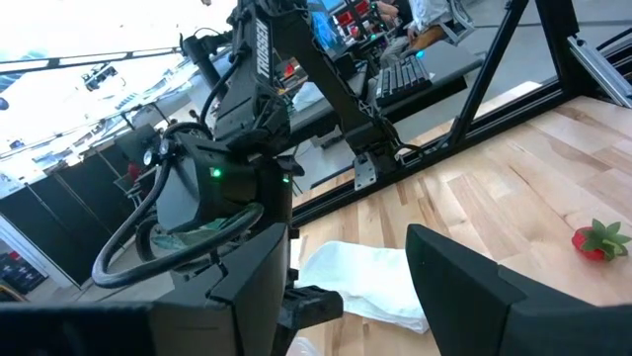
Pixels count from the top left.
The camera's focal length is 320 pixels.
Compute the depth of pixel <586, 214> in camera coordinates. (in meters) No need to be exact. 0.36 m
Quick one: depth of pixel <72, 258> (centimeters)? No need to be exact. 447 cm
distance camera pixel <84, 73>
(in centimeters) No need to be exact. 434 cm
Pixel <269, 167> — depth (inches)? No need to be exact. 12 in
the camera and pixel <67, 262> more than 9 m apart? no
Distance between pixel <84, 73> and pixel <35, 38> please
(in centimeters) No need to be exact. 92 cm
